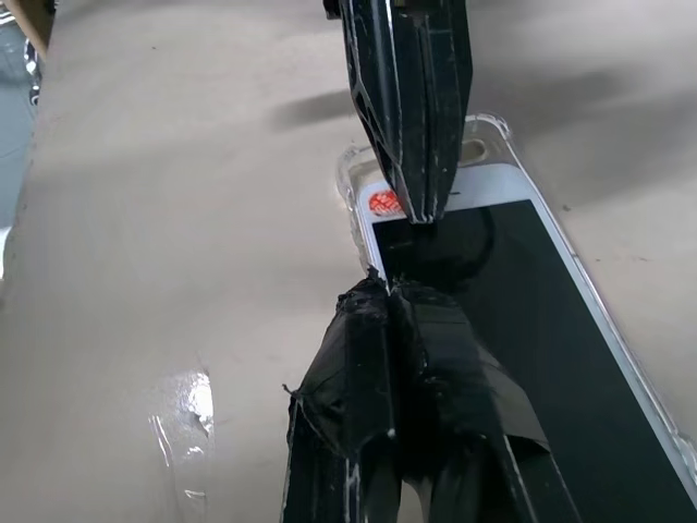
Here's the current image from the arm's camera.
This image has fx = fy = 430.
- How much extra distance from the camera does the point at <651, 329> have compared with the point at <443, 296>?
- about 3.3cm
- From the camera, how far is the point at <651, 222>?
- about 13.0cm
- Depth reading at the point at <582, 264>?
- about 12.6cm
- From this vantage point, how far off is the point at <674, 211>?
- about 13.1cm
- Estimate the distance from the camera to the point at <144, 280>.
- about 13.3cm
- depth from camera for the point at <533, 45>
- about 16.5cm
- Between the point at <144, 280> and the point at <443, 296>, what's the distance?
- about 9.5cm
